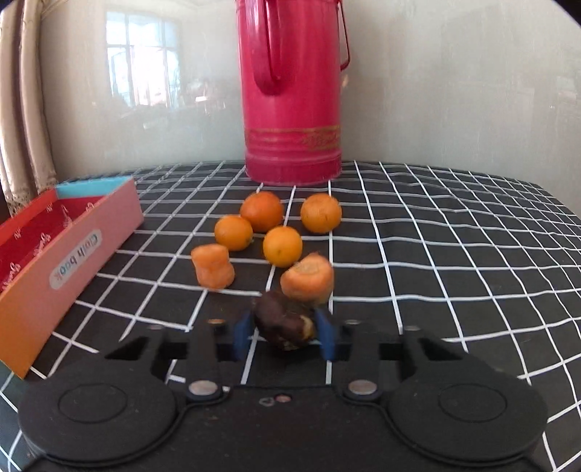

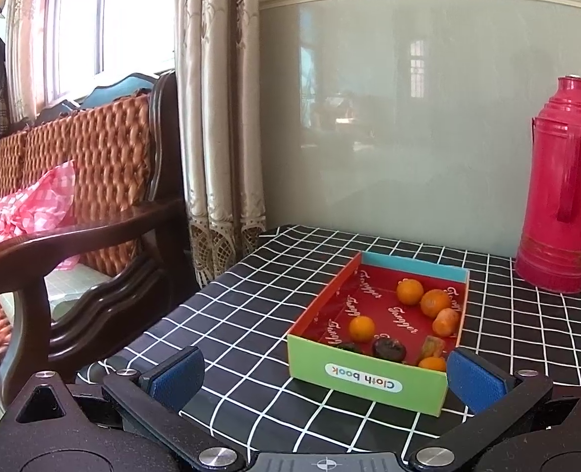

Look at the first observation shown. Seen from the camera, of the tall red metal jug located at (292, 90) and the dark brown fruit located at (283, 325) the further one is the tall red metal jug.
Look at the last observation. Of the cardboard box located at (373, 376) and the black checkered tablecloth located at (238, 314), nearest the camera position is the cardboard box.
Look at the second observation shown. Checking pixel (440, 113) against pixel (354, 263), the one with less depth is pixel (354, 263).
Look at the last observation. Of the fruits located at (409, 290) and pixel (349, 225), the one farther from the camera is pixel (349, 225).
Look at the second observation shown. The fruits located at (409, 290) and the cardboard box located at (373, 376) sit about 19 centimetres from each other.
